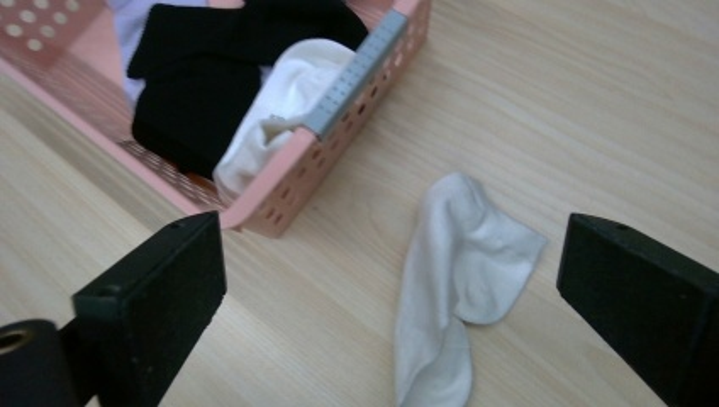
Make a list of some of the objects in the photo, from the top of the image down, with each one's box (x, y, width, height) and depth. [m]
pink plastic basket: [0, 0, 431, 237]; 0.320 m
black sock: [127, 0, 241, 178]; 0.263 m
white sock: [214, 39, 140, 163]; 0.259 m
white sock: [395, 173, 151, 234]; 0.229 m

